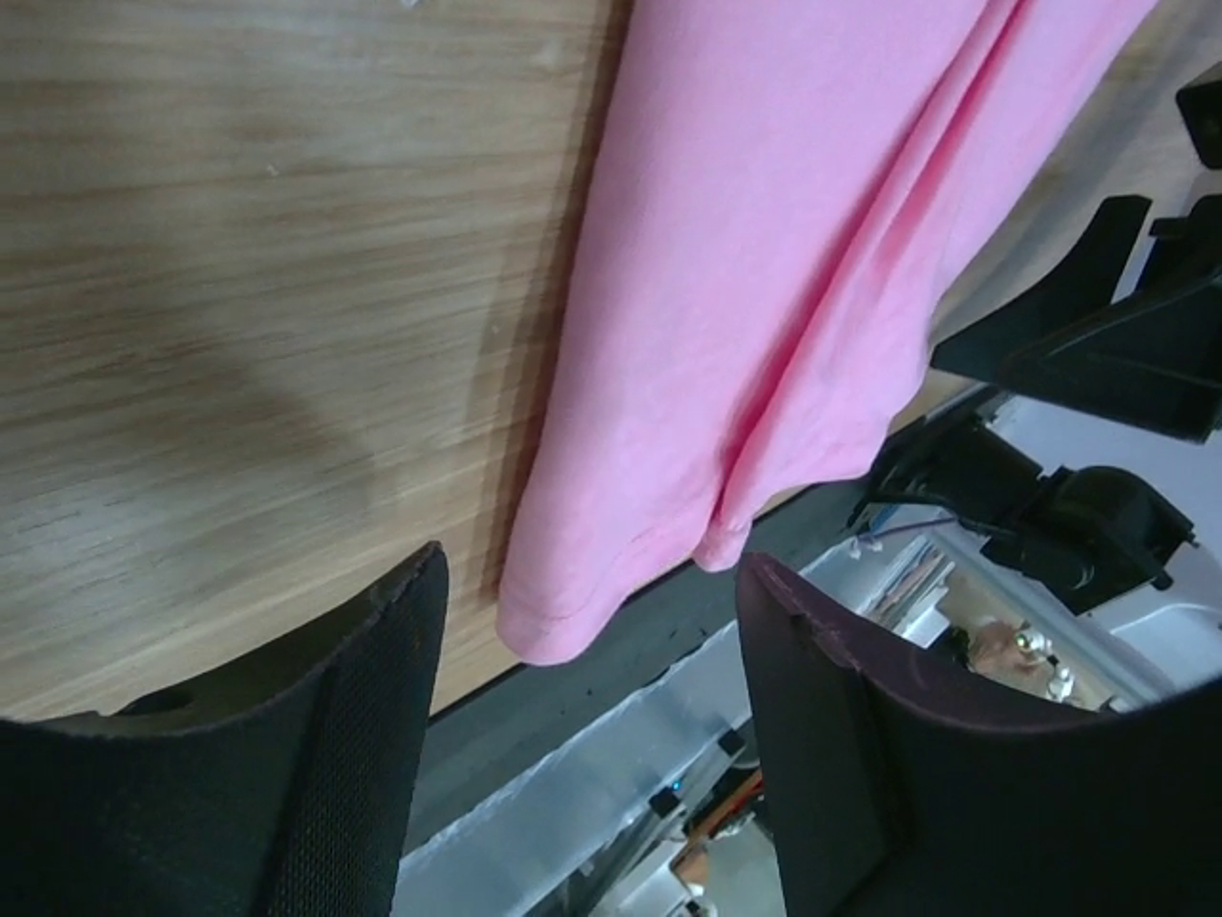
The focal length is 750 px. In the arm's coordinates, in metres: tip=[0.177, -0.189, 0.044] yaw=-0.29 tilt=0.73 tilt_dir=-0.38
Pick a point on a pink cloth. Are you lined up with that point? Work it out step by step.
Pink cloth: pixel (812, 161)
Spot straight below the gripper: (487, 447)
Error right in the picture ≈ 0.087 m
Error up in the picture ≈ 0.038 m
Picture right, in the arm's axes = (cos(yaw), sin(yaw)) = (cos(-0.29), sin(-0.29)) = (0.958, -0.286)
Picture up, in the arm's axes = (-sin(yaw), cos(yaw)) = (0.286, 0.958)
Move = error right × picture right + error up × picture up = 0.087 × (0.958, -0.286) + 0.038 × (0.286, 0.958) = (0.094, 0.012) m
Target = tip + move = (0.177, -0.189) + (0.094, 0.012) = (0.271, -0.177) m
Distance to move = √(0.094² + 0.012²) = 0.095 m
Lined up (within 0.02 m)? 0.095 ≥ 0.02, so no
